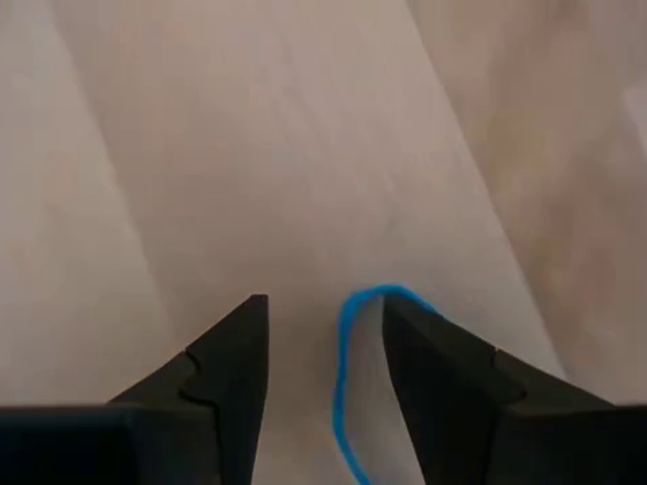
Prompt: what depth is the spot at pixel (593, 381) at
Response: 5.0 inches.

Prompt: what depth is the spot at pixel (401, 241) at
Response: 4.8 inches.

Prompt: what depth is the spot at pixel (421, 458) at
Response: 3.4 inches.

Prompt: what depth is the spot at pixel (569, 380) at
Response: 5.0 inches.

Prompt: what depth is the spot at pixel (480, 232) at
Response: 4.9 inches.

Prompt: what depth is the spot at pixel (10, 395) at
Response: 4.2 inches.

